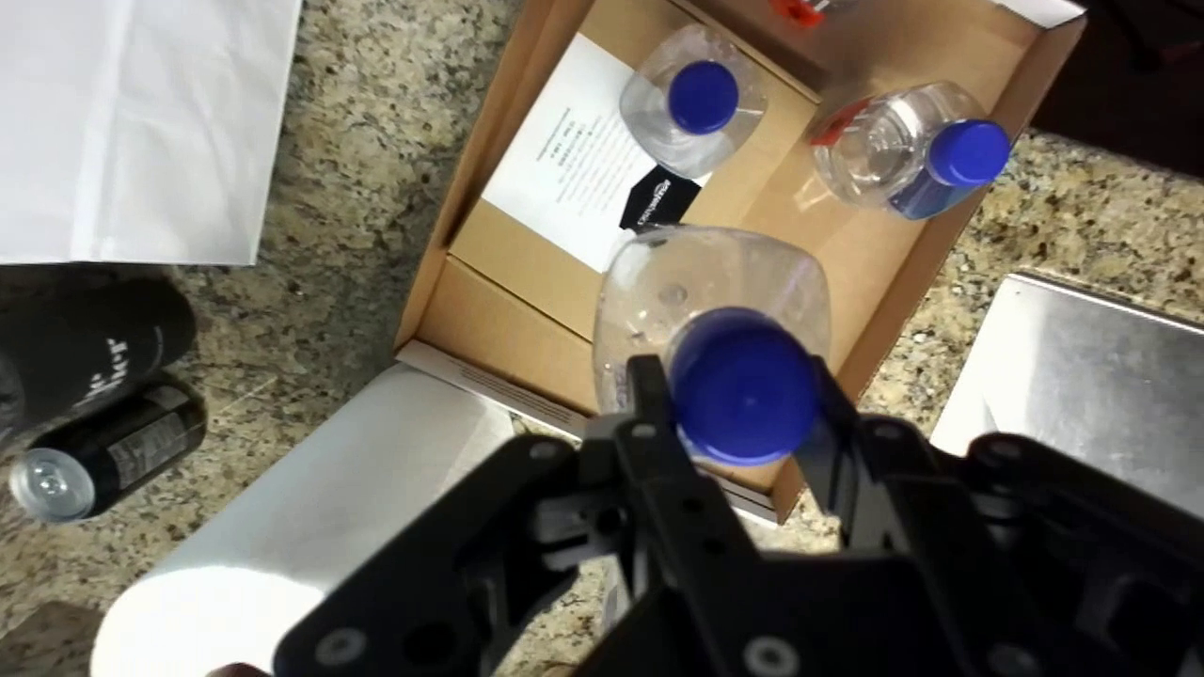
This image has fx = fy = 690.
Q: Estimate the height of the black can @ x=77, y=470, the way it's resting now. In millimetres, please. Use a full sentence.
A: As it sits, the black can @ x=77, y=470 is 122 mm tall.
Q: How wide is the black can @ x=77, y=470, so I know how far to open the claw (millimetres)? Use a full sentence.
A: Edge to edge, the black can @ x=77, y=470 spans 61 mm.
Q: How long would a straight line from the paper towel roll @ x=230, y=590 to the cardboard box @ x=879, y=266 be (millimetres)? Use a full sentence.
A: The distance from the paper towel roll @ x=230, y=590 to the cardboard box @ x=879, y=266 is 457 mm.
